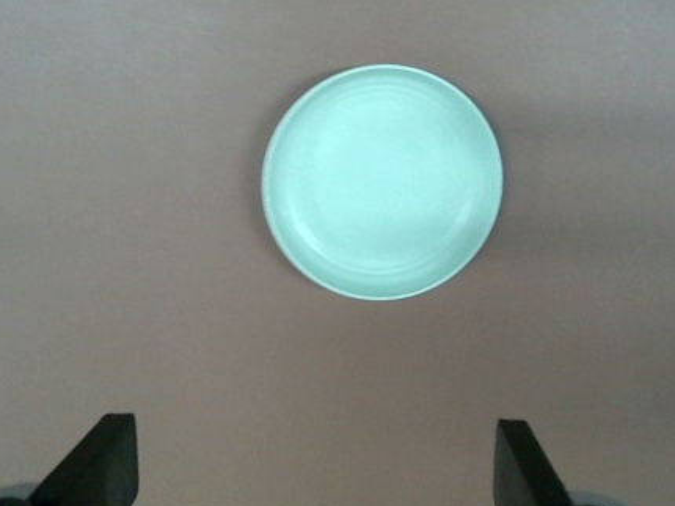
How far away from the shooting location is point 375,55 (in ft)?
1.632

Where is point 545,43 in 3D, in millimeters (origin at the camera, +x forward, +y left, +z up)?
(499, -176, 178)

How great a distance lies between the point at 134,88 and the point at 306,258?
201 mm

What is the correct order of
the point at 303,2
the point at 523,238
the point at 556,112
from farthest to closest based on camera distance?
1. the point at 523,238
2. the point at 556,112
3. the point at 303,2

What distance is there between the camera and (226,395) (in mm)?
583

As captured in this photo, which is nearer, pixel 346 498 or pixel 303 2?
pixel 303 2

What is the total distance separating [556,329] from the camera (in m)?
0.580

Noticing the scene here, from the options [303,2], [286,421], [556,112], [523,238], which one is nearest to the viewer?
[303,2]

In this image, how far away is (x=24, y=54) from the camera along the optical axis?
1.589ft

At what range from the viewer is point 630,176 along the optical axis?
1.767ft

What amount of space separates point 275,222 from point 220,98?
0.370 ft

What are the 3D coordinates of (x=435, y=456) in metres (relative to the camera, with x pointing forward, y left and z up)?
(0.615, -0.098, -0.202)

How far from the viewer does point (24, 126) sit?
1.644 feet

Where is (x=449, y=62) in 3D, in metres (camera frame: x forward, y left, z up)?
(0.501, -0.095, 0.161)

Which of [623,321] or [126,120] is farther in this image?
[623,321]

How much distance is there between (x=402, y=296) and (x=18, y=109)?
0.356m

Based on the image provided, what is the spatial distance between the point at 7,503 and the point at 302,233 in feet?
1.401

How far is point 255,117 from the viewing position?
1.669ft

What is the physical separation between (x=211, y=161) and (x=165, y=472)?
0.308m

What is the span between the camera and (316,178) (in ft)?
1.722

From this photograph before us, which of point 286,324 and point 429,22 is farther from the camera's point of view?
point 286,324

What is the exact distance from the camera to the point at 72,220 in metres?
0.527

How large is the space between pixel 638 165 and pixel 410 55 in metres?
0.231
